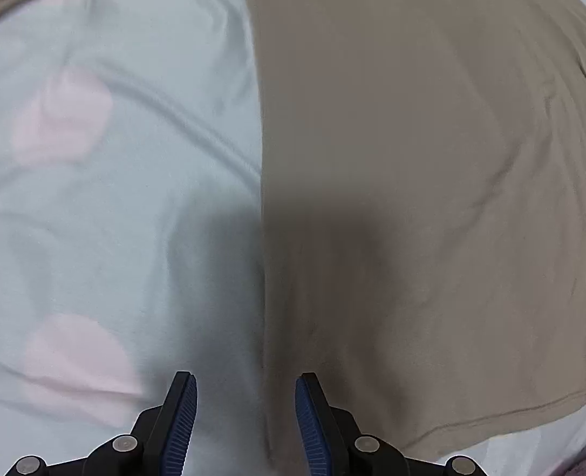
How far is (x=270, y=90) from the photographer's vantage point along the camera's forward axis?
5.49 inches

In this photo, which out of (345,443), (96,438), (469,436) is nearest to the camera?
(345,443)

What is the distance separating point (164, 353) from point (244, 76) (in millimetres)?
133

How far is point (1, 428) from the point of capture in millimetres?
129

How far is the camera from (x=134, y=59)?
150 mm

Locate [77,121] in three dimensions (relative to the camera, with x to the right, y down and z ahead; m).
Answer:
(-0.119, -0.073, 0.154)

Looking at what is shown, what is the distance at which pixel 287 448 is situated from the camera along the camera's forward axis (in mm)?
122

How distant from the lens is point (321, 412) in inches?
3.11

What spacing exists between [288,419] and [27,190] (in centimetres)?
20.0

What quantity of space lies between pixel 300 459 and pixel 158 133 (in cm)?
16.3

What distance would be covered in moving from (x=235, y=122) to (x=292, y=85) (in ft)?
0.102

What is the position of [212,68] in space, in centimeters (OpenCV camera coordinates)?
(-3.5, -8.3, 14.2)

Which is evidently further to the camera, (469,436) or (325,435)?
(469,436)

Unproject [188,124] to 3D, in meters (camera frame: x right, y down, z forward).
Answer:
(-0.045, -0.053, 0.140)

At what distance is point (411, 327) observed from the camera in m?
0.111

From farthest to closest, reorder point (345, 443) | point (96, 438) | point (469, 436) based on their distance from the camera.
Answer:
point (96, 438), point (469, 436), point (345, 443)

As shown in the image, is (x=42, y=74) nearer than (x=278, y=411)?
No

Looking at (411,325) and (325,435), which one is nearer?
(325,435)

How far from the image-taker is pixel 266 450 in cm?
12.3

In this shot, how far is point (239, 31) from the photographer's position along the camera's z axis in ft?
0.467

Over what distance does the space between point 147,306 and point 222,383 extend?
0.048 metres

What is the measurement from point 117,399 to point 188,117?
14.2 cm

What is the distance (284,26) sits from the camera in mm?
141
